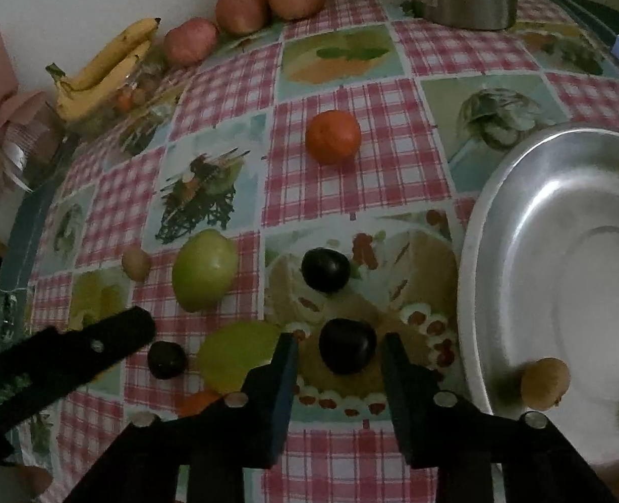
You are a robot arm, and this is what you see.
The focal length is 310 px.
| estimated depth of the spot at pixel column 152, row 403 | 18.1cm |
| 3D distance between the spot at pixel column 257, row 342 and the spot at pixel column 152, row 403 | 11.6cm |
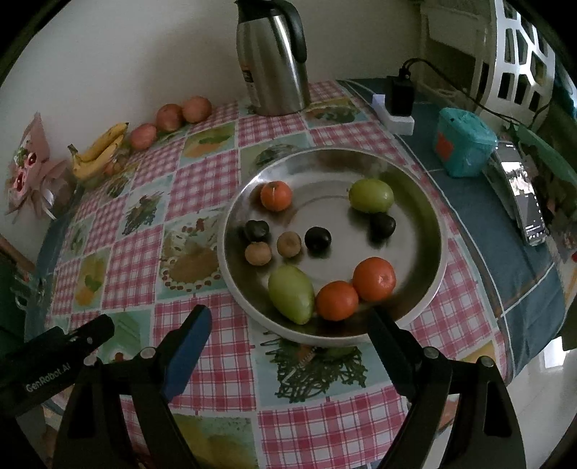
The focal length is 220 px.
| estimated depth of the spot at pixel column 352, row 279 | 18.7cm |
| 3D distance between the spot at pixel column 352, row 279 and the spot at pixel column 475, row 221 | 19.8cm |
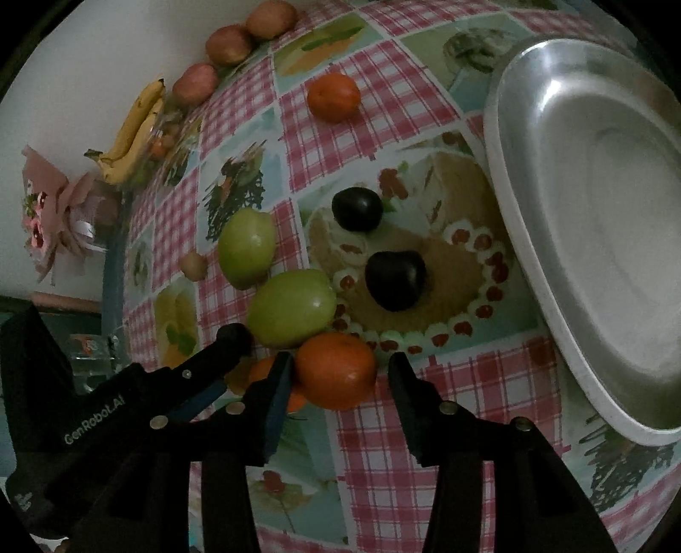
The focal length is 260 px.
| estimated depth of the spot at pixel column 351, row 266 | 14.4cm |
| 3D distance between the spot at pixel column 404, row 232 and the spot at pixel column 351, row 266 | 3.5cm |
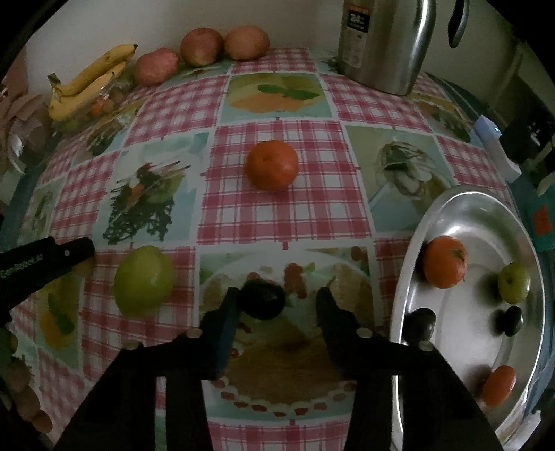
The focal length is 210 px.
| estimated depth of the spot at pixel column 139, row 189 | 16.3cm |
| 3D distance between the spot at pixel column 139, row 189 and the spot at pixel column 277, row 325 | 16.6cm |
